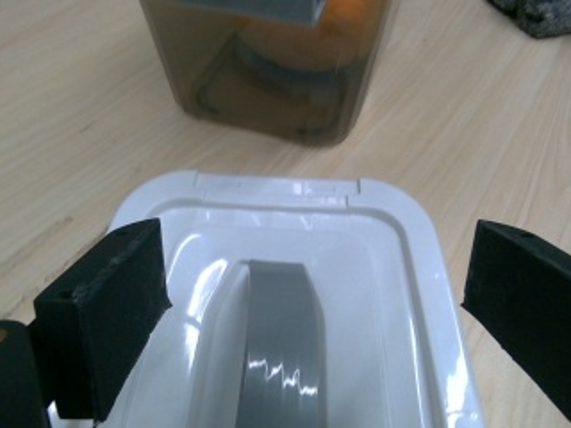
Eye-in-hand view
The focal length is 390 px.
camera to pixel (261, 214) distance pls
=> 21.3cm, roughly.
How much distance separates the camera from the grey handle at pixel (282, 343)?
=> 13.1cm from the camera.
Is pixel (118, 198) in front of pixel (357, 359), as seen from the camera?
=> no
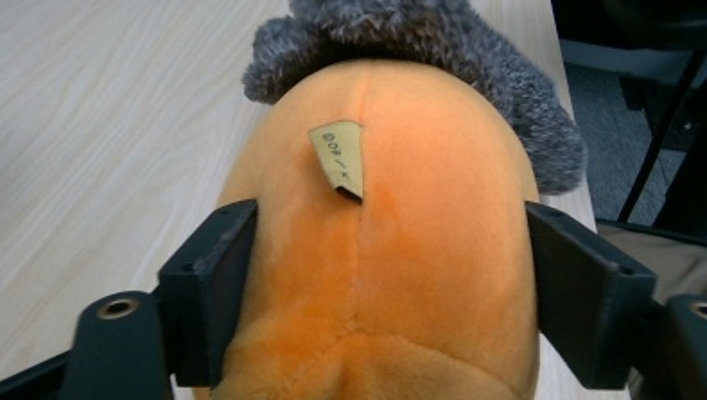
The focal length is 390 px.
camera to the small tan label at pixel (340, 156) distance pls
=> 7.5cm, roughly.
How much distance separates the camera from pixel (370, 26)?
=> 9.5cm from the camera.
Is pixel (140, 160) in front of pixel (483, 207), as seen from the camera?
=> no
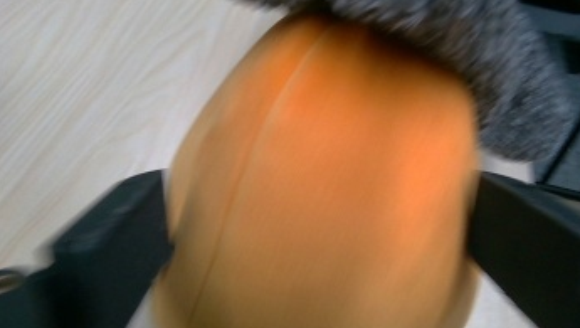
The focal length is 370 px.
camera to the grey shaggy cloth at pixel (434, 21) distance pls
=> 9.9cm, roughly.
How much distance separates the camera from the orange ball at pixel (316, 207)?
=> 7.9cm from the camera.
Is pixel (437, 197) in front of pixel (41, 98), as seen from the camera?
=> yes
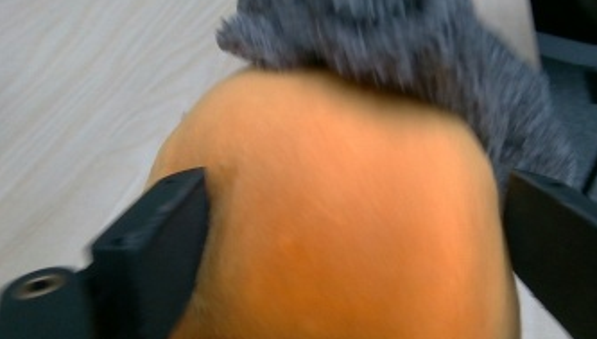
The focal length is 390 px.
camera to the ball at pixel (336, 237) distance pls
=> 8.0cm, roughly.
How much distance separates the camera from pixel (31, 72)?
=> 28.0cm from the camera.
